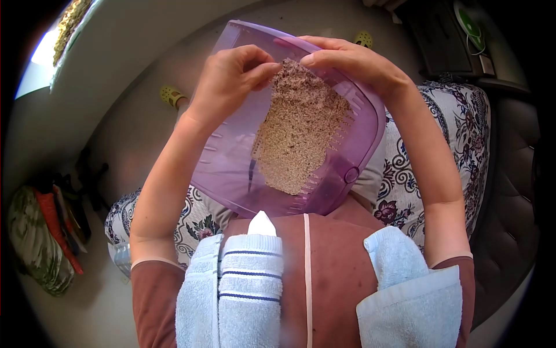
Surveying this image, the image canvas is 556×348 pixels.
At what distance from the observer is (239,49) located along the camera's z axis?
14.8 cm

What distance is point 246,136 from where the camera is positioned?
268 mm

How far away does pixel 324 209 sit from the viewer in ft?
0.85

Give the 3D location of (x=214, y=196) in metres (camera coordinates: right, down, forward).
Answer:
(-0.091, 0.019, 0.262)

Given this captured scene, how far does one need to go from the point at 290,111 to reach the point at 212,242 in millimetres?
211

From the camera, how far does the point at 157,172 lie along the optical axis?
0.18m

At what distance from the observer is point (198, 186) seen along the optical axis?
25.7cm

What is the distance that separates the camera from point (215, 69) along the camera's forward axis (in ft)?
0.47

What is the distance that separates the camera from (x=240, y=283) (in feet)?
0.45

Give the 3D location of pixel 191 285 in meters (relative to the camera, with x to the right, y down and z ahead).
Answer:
(-0.090, 0.111, 0.156)

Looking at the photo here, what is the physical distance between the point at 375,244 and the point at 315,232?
71 mm

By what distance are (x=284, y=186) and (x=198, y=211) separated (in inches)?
13.50

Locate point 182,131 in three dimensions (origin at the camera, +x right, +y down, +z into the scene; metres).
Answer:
(-0.098, -0.056, 0.168)

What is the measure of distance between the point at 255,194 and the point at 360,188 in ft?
0.73

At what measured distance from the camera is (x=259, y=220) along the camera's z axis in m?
0.21

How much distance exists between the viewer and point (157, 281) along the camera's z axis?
6.26 inches

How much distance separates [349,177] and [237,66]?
20.9 cm
